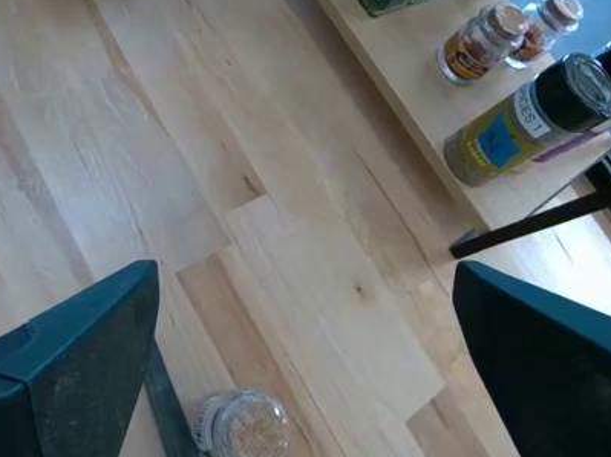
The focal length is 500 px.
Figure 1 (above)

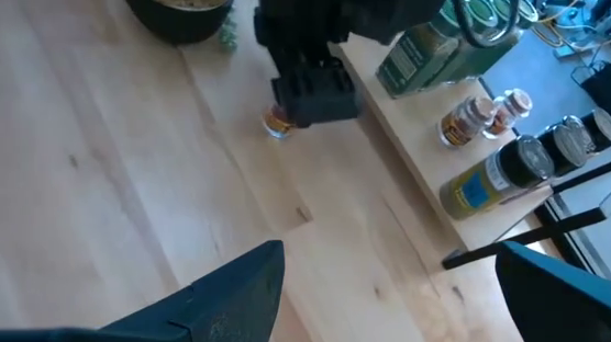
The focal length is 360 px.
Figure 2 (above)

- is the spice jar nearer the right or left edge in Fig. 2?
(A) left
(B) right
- B
